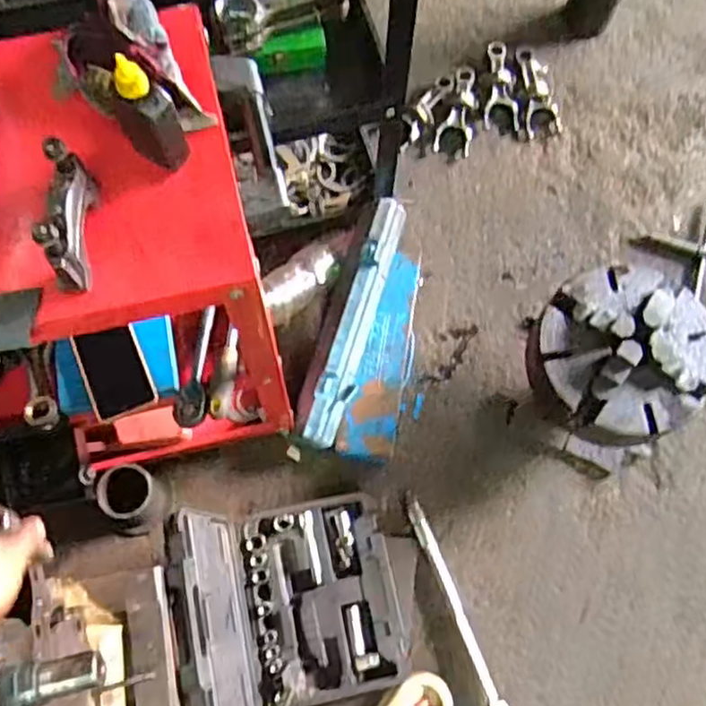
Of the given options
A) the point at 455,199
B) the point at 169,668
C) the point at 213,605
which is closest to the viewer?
the point at 169,668

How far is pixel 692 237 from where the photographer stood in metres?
1.52

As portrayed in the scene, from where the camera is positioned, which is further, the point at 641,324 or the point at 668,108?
the point at 668,108

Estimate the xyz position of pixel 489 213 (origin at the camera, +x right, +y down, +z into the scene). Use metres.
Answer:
(0.294, -0.298, 1.550)

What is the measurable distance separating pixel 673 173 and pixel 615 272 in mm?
469

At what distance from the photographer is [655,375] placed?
116.0 centimetres

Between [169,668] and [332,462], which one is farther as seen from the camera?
[332,462]

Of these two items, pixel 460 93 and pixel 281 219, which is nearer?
pixel 281 219

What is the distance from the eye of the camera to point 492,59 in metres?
1.63

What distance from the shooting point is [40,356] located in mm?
979

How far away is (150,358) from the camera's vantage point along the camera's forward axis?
959 millimetres

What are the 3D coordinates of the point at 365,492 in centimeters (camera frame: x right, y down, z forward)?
(2.2, 25.8, 130.6)

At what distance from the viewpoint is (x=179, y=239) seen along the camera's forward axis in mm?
721

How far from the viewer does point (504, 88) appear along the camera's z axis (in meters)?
1.61

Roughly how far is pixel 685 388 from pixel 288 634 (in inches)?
30.98

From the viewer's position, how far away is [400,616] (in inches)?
48.63

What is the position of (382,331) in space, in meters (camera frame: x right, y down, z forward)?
(0.056, -0.041, 1.380)

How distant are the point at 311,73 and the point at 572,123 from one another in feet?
2.33

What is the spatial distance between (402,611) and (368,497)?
20.8cm

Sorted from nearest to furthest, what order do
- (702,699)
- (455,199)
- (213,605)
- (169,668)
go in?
(169,668), (213,605), (702,699), (455,199)

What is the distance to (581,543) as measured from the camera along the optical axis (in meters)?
1.33

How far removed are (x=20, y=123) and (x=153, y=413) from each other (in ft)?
1.94

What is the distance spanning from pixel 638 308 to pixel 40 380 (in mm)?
948
